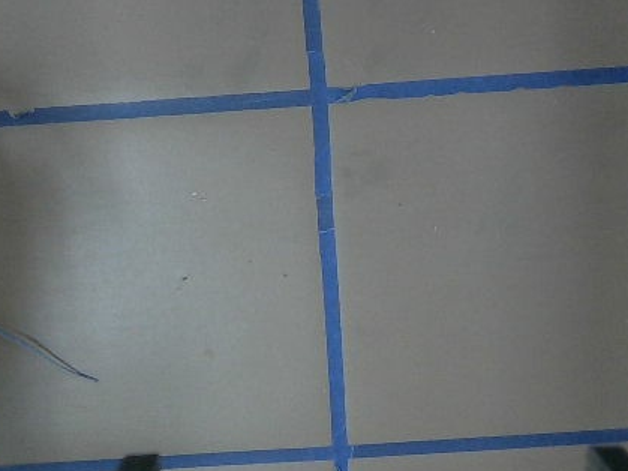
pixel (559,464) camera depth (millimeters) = 481
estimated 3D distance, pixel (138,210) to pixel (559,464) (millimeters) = 331
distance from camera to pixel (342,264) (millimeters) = 449
